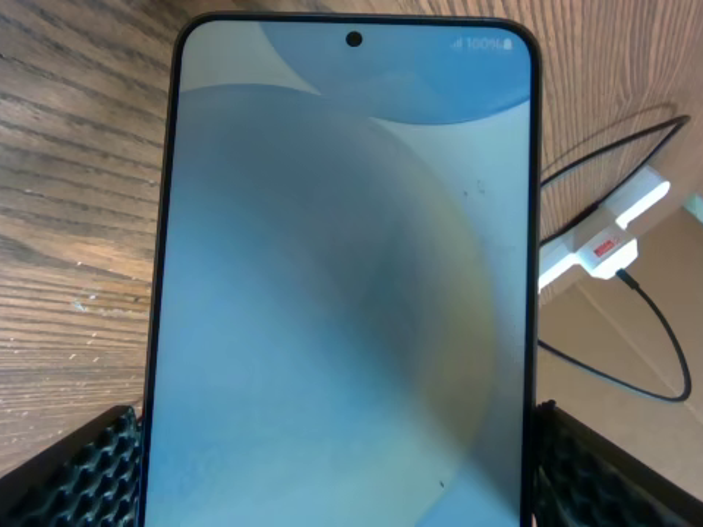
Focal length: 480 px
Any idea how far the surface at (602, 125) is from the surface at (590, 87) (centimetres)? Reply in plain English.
In the real scene, the surface at (602, 125) and the surface at (590, 87) are separated by 6.5 cm, point to point.
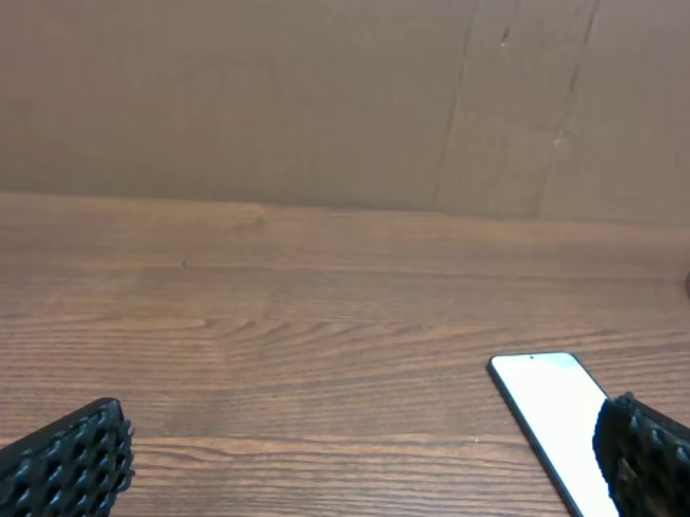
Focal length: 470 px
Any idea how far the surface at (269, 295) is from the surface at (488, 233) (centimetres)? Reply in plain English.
In the real scene, the surface at (269, 295) and the surface at (488, 233) are separated by 30.4 cm, point to point.
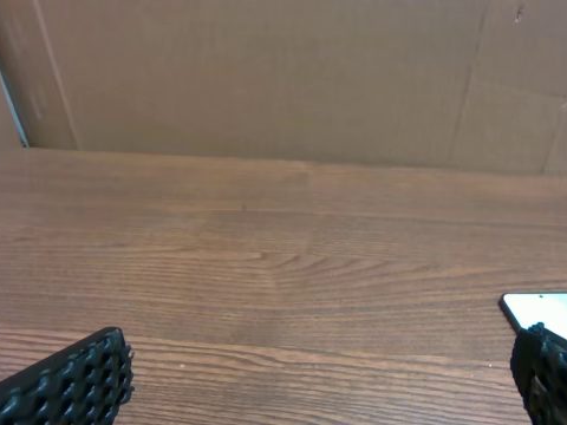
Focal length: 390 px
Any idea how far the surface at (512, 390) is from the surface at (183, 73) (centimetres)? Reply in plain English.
In the real scene, the surface at (512, 390) and the surface at (183, 73) are separated by 58.0 cm, point to point.
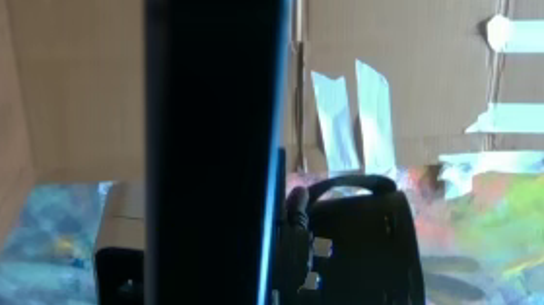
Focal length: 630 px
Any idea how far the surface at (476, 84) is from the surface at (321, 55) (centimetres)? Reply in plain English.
In the real scene, the surface at (476, 84) and the surface at (321, 55) are separated by 25.3 cm, point to point.
